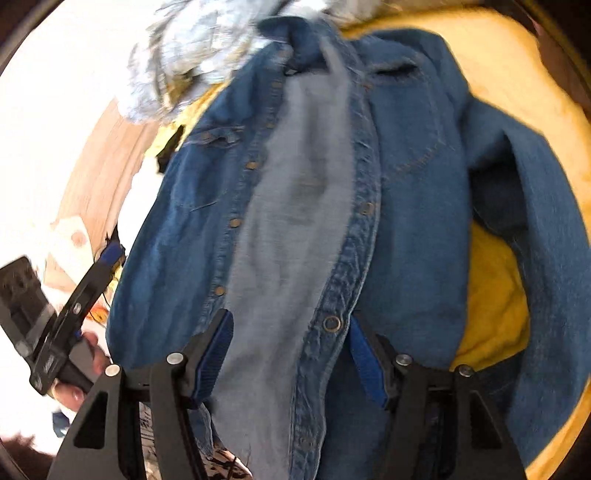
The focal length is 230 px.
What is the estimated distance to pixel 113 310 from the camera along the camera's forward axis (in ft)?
0.766

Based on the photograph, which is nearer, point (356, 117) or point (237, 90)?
point (356, 117)

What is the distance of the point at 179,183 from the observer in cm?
27.5

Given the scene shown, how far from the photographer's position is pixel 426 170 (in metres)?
0.113

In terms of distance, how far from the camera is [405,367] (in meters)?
0.069

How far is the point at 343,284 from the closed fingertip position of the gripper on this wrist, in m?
0.037

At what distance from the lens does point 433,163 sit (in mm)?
109

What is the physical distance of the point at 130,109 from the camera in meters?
0.389

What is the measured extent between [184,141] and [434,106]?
30.1 centimetres

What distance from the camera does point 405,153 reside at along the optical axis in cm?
12.6

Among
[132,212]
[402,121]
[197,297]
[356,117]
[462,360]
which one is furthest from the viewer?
[132,212]

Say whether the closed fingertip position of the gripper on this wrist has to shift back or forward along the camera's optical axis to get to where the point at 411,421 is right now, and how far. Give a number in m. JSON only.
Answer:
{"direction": "back", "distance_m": 0.085}

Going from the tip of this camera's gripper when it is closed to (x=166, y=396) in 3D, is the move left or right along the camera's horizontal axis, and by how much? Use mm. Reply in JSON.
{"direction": "left", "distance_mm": 40}

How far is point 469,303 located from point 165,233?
32.9cm

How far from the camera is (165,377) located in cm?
6.3

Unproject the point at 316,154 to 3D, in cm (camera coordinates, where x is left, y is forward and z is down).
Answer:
(-2.6, 19.5, -9.3)

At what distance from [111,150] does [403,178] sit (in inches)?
53.12

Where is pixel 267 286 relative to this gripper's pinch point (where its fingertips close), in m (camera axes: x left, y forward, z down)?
(0.019, 0.056, -0.011)

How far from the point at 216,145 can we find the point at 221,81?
1.249ft

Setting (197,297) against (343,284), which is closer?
(343,284)

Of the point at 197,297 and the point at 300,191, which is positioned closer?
the point at 300,191

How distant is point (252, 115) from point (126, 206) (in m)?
0.515

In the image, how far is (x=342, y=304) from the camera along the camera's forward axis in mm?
125

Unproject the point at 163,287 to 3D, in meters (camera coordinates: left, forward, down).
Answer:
(0.160, 0.256, 0.042)

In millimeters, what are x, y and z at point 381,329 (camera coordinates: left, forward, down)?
(-52, 114, 42)

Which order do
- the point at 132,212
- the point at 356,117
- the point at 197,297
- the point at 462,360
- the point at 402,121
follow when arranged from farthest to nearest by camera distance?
the point at 132,212 > the point at 197,297 > the point at 356,117 > the point at 402,121 > the point at 462,360

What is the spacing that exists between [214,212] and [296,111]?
0.509 ft
